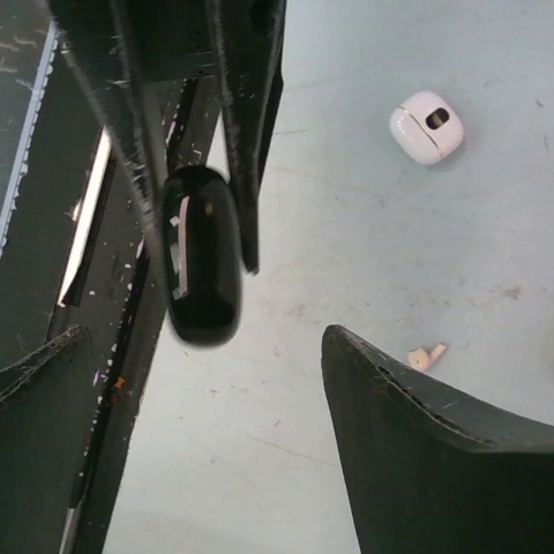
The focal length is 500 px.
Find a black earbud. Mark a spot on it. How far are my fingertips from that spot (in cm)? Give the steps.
Where the fingertips would meet: at (205, 337), depth ~ 14.9 cm
Black earbud: at (202, 236), depth ~ 13.6 cm
Ahead = object depth - fingertip depth = 13.6 - 14.9 = -1.3 cm
Right of the fingertips ~ -0.1 cm
Down from the fingertips ~ -2.9 cm
Straight-line distance = sqrt(ahead**2 + right**2 + down**2) = sqrt((-1.3)**2 + (-0.1)**2 + (-2.9)**2) = 3.2 cm
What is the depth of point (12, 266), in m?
0.429
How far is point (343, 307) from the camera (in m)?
0.406
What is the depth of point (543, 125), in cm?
39.1
